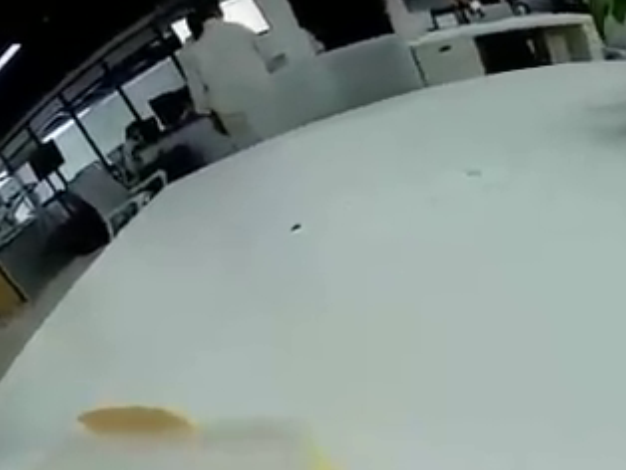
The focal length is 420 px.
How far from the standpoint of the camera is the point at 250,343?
0.317 m

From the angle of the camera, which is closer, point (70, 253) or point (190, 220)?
point (190, 220)

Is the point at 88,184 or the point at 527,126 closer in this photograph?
the point at 527,126

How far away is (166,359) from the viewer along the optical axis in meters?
0.345

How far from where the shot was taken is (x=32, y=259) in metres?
3.925

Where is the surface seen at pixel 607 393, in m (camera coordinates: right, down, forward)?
(0.156, 0.066, 0.167)

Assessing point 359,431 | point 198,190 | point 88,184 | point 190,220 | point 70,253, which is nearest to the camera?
point 359,431

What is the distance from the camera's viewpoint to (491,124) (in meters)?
0.576

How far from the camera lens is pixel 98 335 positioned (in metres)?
0.456

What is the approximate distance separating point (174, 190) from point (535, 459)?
1.020 metres

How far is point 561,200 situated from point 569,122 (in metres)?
0.248

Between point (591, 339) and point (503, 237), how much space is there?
12.9 cm

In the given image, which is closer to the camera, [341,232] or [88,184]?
[341,232]

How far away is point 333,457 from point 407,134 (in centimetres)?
55.5

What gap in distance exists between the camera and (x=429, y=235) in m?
0.361

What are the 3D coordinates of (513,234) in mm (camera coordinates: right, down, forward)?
(164, -10, 319)

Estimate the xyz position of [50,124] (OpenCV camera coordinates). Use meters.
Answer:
(-3.141, -1.615, 4.444)

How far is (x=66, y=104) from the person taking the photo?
439.1cm

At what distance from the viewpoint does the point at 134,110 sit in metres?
4.439

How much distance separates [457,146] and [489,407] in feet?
1.369

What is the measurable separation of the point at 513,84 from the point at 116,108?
469.2 centimetres

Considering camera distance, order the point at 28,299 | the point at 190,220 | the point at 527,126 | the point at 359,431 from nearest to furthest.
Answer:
1. the point at 359,431
2. the point at 527,126
3. the point at 190,220
4. the point at 28,299

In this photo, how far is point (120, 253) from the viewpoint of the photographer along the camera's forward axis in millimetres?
733
